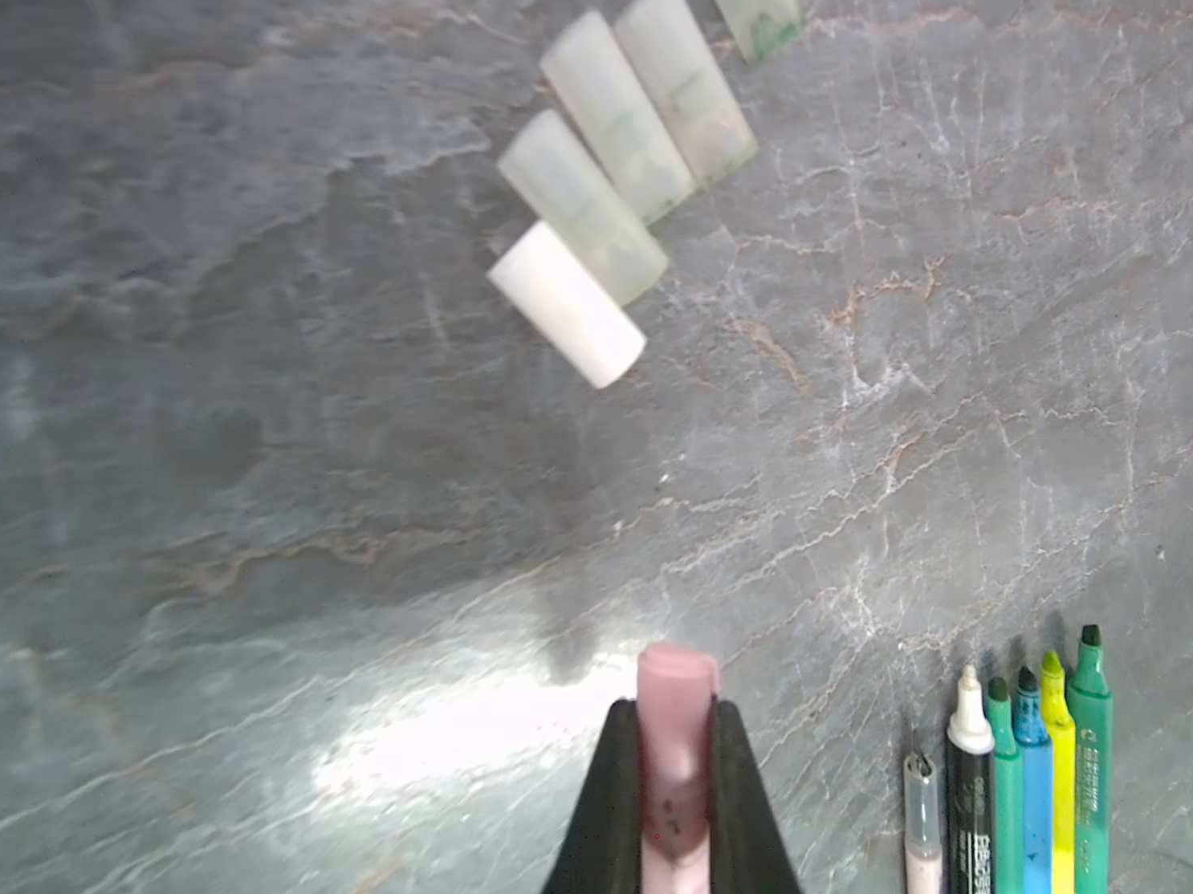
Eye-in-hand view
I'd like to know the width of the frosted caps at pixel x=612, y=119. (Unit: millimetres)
15 millimeters
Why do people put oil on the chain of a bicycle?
Oil reduces friction and wear and helps keep the chain from rusting.
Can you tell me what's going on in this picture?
A dark gripper holds a pink cap-like piece over a grey marbled surface, with whitish translucent caps lying at the top and a row of colourful markers at the lower right.
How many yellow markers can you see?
There is one yellow marker.
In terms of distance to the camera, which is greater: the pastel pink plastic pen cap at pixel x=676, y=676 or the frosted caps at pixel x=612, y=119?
the frosted caps
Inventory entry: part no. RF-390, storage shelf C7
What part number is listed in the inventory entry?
The part number listed is RF-390.
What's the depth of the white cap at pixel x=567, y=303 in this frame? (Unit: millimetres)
105 millimeters
